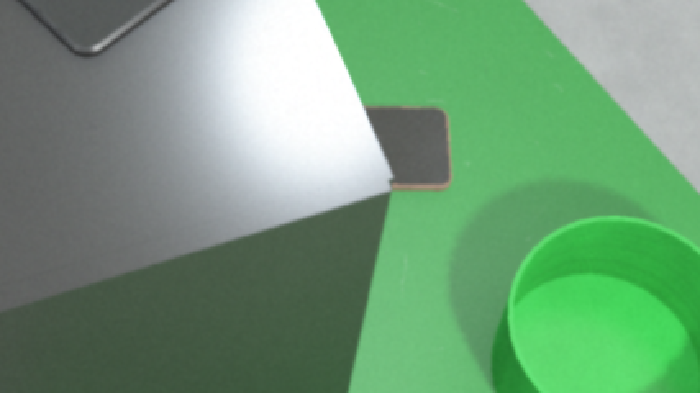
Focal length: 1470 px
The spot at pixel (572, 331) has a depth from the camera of 45.0 in.
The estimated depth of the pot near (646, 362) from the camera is 44.7 in.
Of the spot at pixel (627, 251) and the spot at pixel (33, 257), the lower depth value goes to the spot at pixel (33, 257).
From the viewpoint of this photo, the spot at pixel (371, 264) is 30.5 in away.
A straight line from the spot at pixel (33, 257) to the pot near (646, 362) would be 23.7 in long.
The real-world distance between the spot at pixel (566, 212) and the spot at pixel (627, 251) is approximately 3.3 in.
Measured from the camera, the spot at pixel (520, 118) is 48.6 in away.
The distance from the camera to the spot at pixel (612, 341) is 44.9 in.
